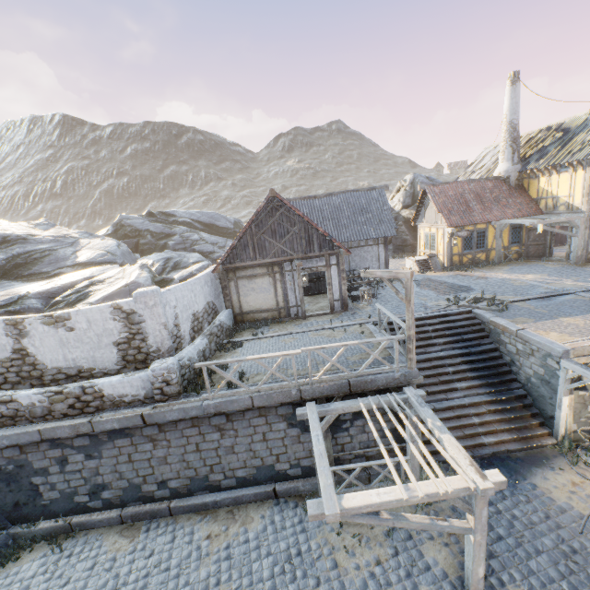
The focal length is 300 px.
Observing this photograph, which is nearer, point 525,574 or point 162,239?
point 525,574

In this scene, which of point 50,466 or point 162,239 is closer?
point 50,466

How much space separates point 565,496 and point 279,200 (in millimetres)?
13291

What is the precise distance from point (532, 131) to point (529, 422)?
23.5 m

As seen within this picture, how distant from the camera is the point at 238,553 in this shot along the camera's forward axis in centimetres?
756

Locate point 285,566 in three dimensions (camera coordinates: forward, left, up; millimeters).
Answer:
(7145, 234, -6575)

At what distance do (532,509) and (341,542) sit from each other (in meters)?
5.06

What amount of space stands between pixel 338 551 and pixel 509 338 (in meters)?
9.07

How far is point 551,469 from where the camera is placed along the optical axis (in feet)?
28.5

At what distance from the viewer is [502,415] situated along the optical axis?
1003cm

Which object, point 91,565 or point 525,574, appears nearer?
point 525,574

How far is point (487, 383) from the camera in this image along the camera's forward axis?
1078cm

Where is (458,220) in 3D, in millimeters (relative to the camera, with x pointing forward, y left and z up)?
(19375, -10747, 4874)

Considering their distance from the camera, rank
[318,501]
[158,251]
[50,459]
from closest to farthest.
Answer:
[318,501] < [50,459] < [158,251]

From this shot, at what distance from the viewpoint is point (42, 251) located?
19203 millimetres

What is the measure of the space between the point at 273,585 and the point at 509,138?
26.8 metres

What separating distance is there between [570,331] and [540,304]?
2894mm

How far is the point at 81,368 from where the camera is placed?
30.5 ft

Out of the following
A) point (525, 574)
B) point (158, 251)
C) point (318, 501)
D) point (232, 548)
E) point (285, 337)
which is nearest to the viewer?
point (318, 501)

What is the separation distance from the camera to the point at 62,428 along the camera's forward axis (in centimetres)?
833

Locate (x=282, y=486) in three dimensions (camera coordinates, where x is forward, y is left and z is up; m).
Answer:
(8.86, 0.37, -5.74)

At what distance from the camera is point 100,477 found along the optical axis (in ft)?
28.7

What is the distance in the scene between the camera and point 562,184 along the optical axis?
17938 millimetres
